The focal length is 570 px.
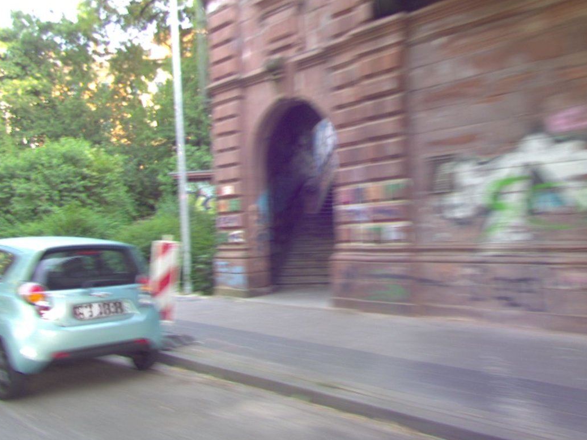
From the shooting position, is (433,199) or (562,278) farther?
(433,199)

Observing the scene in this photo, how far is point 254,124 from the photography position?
11222mm

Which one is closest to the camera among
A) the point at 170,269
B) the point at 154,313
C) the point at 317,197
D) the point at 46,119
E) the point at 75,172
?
the point at 154,313

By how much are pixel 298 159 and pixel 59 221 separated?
742 cm

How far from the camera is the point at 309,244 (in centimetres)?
1484

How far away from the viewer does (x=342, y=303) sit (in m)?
9.11

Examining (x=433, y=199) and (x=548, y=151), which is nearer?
(x=548, y=151)

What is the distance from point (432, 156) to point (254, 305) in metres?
4.48

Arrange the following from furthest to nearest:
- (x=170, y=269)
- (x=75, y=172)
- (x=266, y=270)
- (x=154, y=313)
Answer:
(x=75, y=172), (x=266, y=270), (x=170, y=269), (x=154, y=313)

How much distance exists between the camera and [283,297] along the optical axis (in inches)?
451

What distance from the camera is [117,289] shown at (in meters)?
6.03

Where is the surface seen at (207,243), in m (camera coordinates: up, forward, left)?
(-0.53, 13.45, 1.97)

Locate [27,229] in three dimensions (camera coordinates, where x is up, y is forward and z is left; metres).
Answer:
(-0.30, 18.97, 8.34)

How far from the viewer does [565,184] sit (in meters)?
6.48

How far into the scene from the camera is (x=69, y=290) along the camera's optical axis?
19.6 feet

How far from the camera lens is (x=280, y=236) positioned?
1314 centimetres

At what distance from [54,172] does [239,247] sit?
11441 millimetres

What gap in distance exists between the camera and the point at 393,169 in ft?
27.0

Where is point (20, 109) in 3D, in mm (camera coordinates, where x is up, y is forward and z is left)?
(5990, 33833, 15180)

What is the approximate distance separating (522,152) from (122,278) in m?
4.99

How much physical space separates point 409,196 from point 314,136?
10.5 m

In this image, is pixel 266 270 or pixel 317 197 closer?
pixel 266 270

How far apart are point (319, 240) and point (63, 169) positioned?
1053 centimetres
